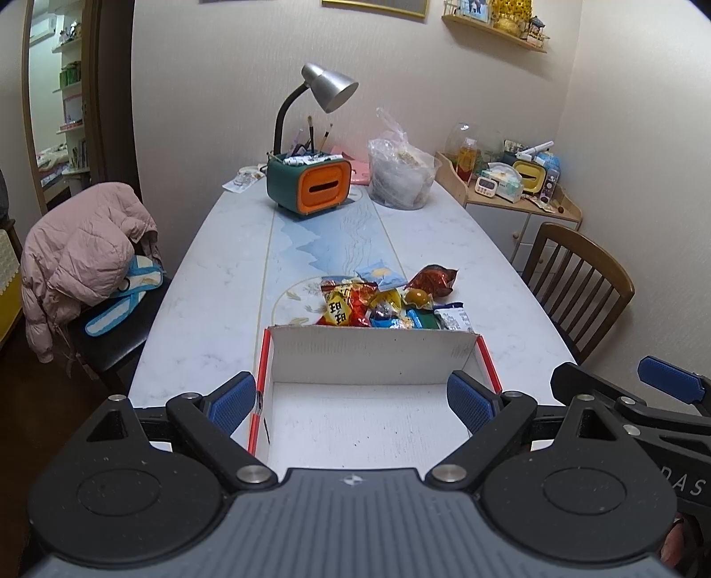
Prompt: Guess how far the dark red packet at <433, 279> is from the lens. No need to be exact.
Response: 63 centimeters.

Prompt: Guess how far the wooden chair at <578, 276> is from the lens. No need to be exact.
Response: 106 centimeters.

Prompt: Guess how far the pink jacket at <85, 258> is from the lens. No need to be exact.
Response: 77 centimeters.

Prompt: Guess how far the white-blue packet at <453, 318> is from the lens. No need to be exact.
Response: 58 centimeters.

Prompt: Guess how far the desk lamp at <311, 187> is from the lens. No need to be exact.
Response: 81 centimeters.

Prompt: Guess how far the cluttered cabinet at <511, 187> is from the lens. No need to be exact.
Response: 109 centimeters.

